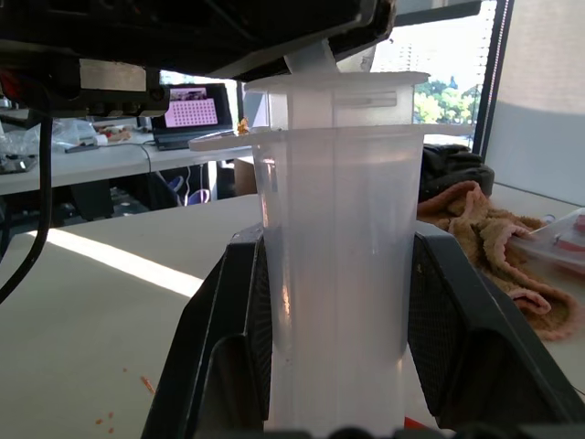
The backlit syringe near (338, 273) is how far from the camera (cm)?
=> Approximately 7.8 centimetres.
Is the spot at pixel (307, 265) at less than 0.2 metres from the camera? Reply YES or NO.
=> YES.
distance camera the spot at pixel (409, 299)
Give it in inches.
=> Approximately 3.3 inches.
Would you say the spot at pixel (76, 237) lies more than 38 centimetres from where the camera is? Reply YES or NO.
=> YES.
